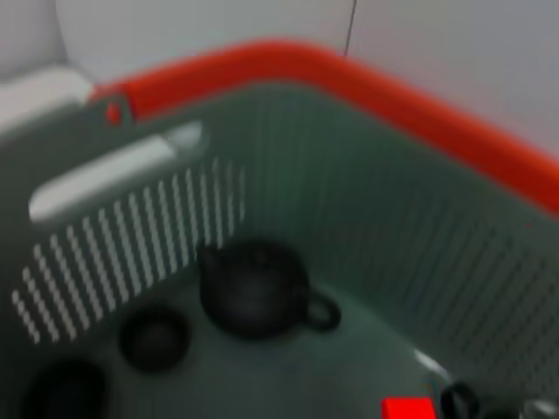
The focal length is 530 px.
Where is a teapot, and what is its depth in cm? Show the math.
Location: (254, 289)
Endpoints: (263, 240), (274, 335)
Span in the image = √((274 − 263)² + (335 − 240)²) = 96 px
Physical span ≈ 6.9 cm
Depth = focal length × physical span ÷ span in the image = 530 × 6.9 ÷ 96 = 38.1 cm
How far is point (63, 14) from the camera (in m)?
0.59
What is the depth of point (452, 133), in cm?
28.3
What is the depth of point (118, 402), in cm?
35.0
